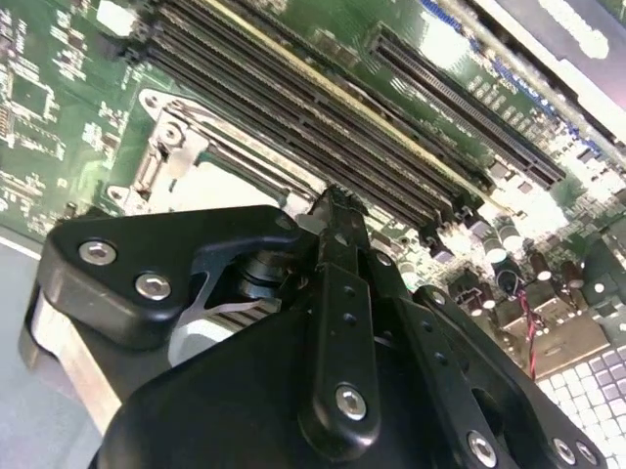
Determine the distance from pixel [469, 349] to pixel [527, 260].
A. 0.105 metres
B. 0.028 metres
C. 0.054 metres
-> A
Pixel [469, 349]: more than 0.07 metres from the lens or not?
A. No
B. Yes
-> B
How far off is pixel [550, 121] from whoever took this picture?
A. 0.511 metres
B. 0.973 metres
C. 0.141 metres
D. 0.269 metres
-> C
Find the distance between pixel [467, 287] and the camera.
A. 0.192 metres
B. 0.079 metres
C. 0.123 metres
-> A
